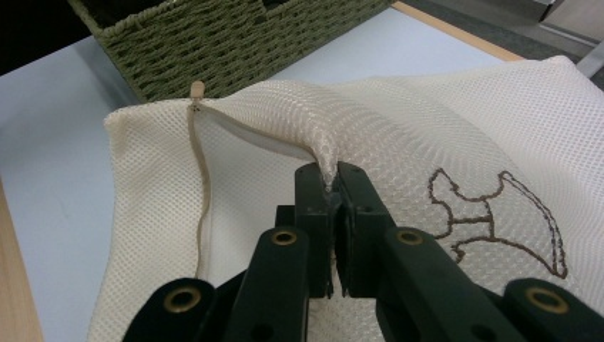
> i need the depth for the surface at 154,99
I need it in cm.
approx. 29.3 cm
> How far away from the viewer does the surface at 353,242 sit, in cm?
approx. 8.1 cm
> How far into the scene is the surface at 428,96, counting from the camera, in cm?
approx. 29.9 cm
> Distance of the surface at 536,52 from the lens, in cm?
approx. 117.4 cm
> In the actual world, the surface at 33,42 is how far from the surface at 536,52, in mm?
approx. 1508 mm
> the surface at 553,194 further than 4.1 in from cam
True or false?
true
